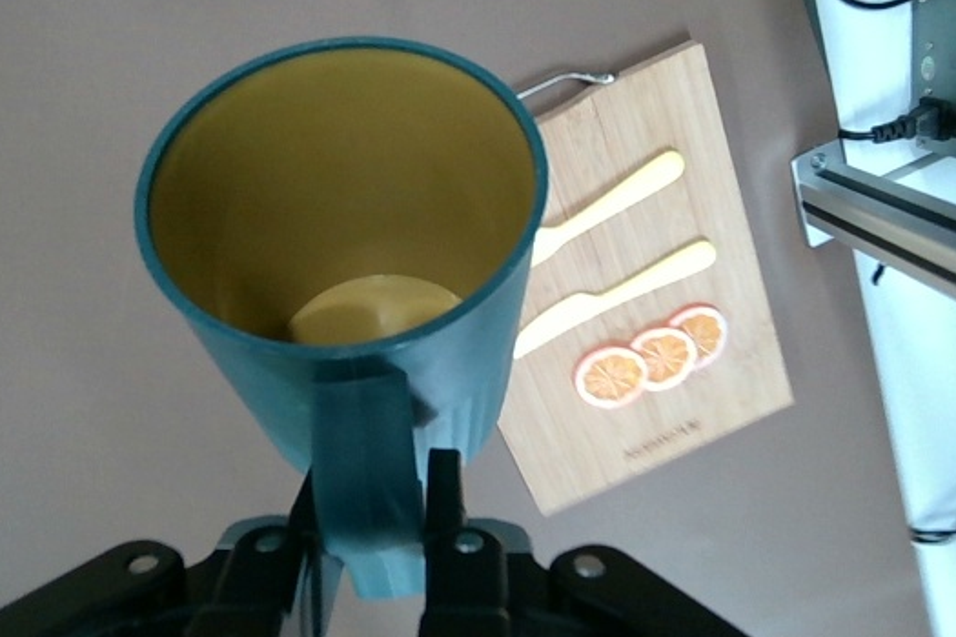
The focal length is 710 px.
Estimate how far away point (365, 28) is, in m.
0.46
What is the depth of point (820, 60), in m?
0.51
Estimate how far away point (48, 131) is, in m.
0.45
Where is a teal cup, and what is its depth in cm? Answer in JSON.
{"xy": [341, 201], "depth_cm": 18.0}
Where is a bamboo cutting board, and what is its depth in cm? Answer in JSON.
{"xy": [576, 450], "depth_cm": 59.5}
